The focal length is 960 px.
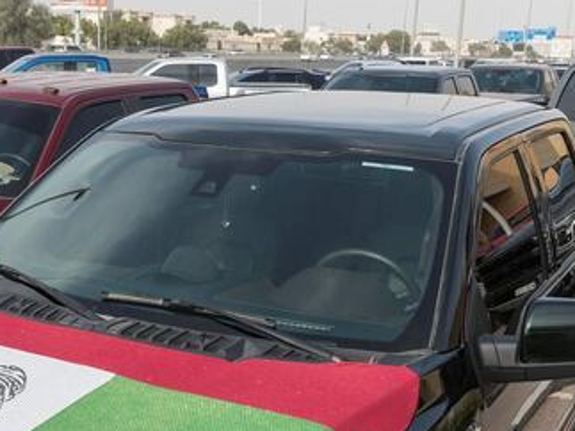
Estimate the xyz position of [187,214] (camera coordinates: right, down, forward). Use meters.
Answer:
(-0.35, 0.00, 3.33)

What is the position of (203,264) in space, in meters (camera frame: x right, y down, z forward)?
(-0.27, 0.16, 3.09)

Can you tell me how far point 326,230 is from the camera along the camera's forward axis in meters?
3.12

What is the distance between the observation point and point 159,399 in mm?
2331

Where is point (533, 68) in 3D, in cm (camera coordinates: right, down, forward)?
(529, -315, 2197)

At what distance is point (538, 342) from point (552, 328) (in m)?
0.06

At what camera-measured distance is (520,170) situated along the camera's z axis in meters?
3.74

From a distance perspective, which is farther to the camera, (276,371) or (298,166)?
(298,166)

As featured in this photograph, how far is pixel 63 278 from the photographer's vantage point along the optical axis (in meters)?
3.12

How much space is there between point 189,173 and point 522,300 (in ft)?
4.07

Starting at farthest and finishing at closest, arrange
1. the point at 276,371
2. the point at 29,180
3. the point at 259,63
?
1. the point at 259,63
2. the point at 29,180
3. the point at 276,371

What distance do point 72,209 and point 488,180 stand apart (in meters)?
1.47

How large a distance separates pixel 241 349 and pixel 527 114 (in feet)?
6.91

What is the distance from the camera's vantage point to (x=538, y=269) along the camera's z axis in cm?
366

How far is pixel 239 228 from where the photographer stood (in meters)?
3.19

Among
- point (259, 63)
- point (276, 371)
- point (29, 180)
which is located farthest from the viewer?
point (259, 63)

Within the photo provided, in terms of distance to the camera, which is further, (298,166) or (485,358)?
(298,166)

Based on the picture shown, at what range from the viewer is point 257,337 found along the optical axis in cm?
273

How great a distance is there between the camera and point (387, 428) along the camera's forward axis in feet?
7.66

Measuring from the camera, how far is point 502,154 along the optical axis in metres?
3.57

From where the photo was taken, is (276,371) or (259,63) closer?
(276,371)

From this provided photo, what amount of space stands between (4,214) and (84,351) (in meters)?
1.23

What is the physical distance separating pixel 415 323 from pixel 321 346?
289mm
